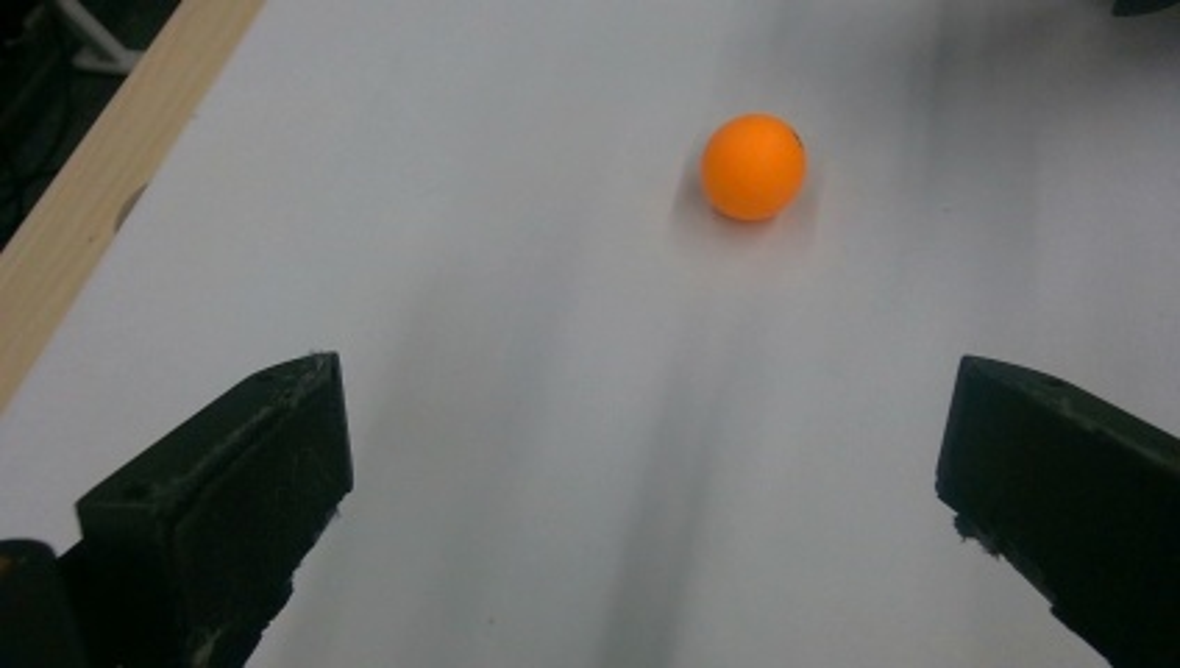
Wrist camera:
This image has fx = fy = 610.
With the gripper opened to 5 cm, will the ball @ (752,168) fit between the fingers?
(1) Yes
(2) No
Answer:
1
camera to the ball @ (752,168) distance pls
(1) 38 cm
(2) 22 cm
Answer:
2
